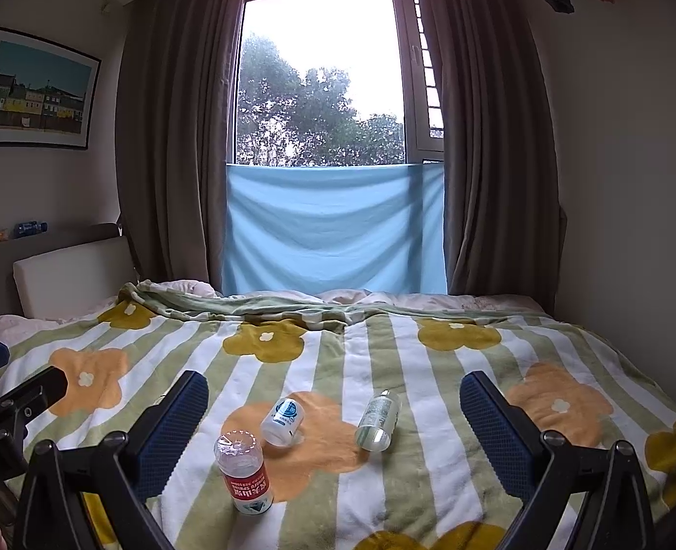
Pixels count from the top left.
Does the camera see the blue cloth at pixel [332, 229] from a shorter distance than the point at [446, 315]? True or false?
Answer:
False
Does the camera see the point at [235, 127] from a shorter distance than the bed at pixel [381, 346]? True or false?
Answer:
False
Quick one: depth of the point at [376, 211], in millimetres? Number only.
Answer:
1367
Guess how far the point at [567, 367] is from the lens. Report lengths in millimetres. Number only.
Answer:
553
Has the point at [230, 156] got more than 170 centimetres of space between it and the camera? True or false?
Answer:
False
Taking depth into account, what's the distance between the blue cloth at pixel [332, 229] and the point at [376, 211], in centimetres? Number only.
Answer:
22.2
